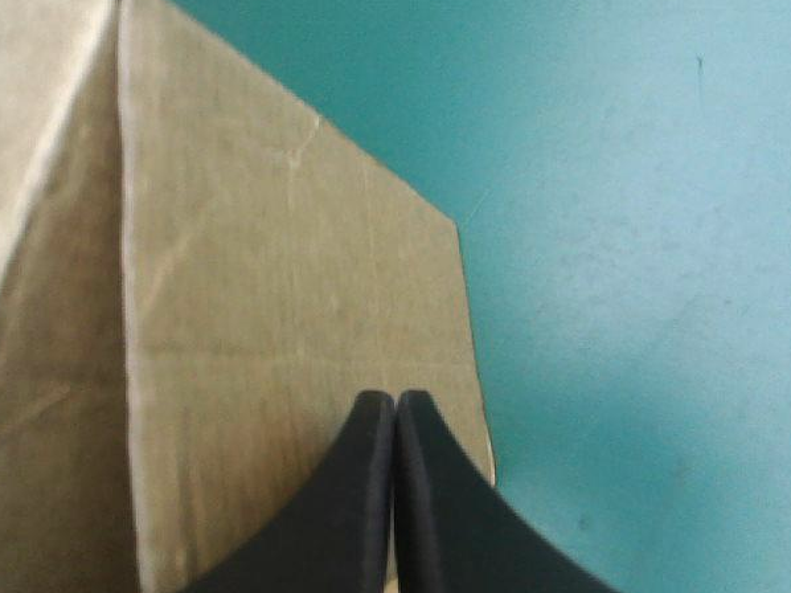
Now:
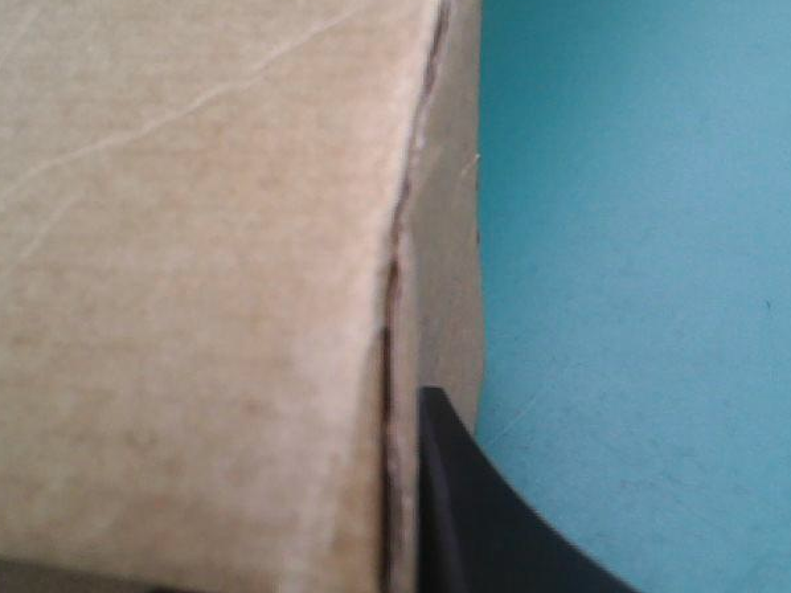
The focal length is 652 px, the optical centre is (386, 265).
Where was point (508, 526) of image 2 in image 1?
on the gripper
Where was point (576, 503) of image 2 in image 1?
[519, 305]
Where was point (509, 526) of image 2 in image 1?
on the gripper
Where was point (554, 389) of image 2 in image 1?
[495, 210]
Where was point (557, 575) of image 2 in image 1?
on the gripper
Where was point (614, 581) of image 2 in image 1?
on the gripper
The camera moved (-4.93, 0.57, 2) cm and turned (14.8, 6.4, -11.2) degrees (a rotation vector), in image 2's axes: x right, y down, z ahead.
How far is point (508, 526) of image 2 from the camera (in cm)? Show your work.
In image 1: it moves with the camera, so can't triangulate
Depth by eye ≈ 7.7 cm
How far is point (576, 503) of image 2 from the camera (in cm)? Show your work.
In image 1: (519, 305)
Lens distortion: small
With the camera's turn undone = (519, 305) rotated by (-14.8, -6.4, 11.2) degrees = (422, 497)
Disparity in x = 422 − 576 = -154 px
Pixels from centre = 422 − 386 = 36 px
Depth = (focal length × move right − pixels from centre × move ahead) ÷ disparity = (652 × (-4.93) − 36 × 2) ÷ (-154) = (-3214.36 − 72) ÷ (-154) = -3286.36 ÷ (-154) = 21.3 cm
